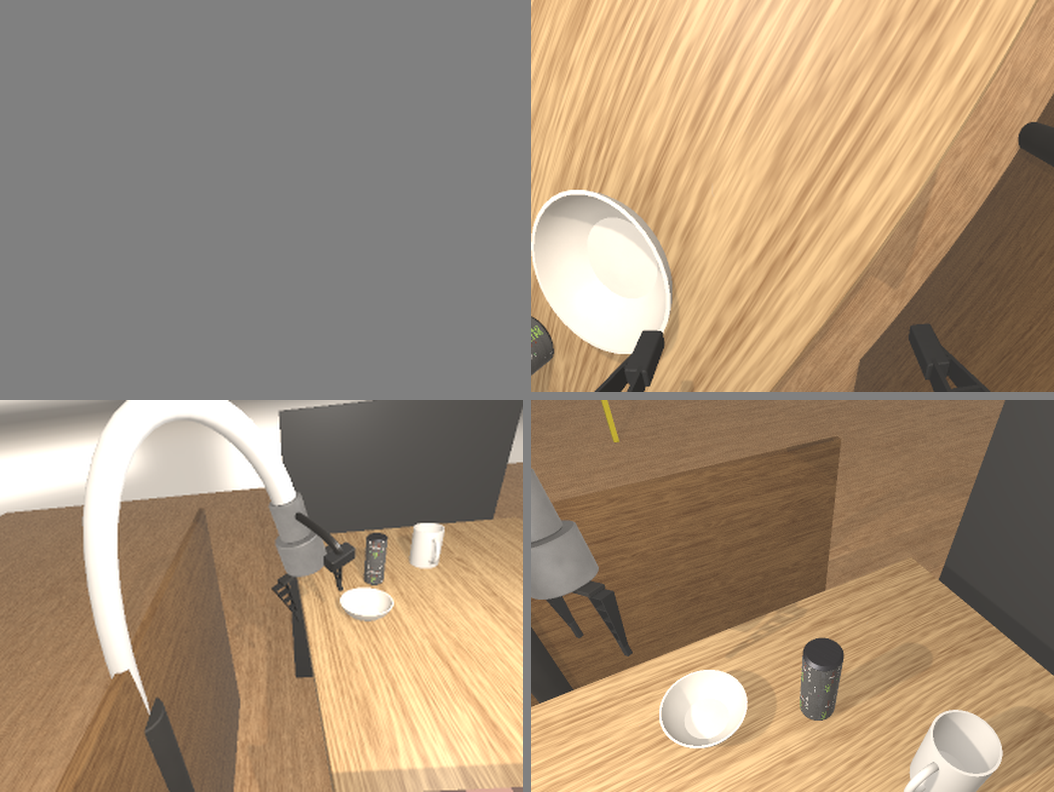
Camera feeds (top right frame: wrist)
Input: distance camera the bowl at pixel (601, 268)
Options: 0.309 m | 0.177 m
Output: 0.309 m
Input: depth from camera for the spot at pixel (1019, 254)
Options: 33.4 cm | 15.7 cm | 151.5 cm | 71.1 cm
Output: 71.1 cm
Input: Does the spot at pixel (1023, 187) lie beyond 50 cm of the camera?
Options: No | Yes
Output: Yes
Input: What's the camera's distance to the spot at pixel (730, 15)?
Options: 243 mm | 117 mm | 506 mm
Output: 243 mm
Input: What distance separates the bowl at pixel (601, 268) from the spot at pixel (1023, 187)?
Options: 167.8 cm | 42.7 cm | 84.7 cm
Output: 84.7 cm
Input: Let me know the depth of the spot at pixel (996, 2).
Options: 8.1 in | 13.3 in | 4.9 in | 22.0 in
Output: 8.1 in
